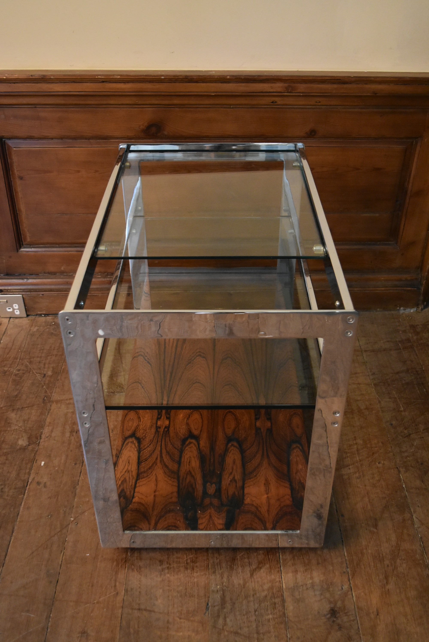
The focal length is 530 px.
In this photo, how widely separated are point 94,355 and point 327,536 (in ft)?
2.28

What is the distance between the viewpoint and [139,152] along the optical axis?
4.62 ft

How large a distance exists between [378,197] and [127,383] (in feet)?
3.86

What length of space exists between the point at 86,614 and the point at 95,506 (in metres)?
0.21

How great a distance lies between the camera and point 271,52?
156 centimetres

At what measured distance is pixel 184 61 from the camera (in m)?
1.56

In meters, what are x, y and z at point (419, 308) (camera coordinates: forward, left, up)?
(1.95, -0.75, 0.05)

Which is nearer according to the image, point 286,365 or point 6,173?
point 286,365

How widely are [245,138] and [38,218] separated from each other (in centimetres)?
74

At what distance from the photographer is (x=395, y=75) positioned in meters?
1.57

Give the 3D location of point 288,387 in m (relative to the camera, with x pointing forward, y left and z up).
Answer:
(1.05, -0.15, -0.13)

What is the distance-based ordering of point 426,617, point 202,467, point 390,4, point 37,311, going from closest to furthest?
point 426,617 → point 202,467 → point 390,4 → point 37,311

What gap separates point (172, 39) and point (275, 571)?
1.43 m

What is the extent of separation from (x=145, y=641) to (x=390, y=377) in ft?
3.38

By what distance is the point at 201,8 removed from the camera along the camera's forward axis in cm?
151

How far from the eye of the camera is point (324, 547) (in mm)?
1176

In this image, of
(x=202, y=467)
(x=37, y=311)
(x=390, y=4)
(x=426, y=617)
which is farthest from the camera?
(x=37, y=311)

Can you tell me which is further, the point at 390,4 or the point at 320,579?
the point at 390,4

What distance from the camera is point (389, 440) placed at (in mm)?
1438

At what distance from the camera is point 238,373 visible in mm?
1135

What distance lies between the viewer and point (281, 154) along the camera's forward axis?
1403 millimetres

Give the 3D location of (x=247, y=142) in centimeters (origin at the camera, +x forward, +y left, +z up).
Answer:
(164, -10, 55)
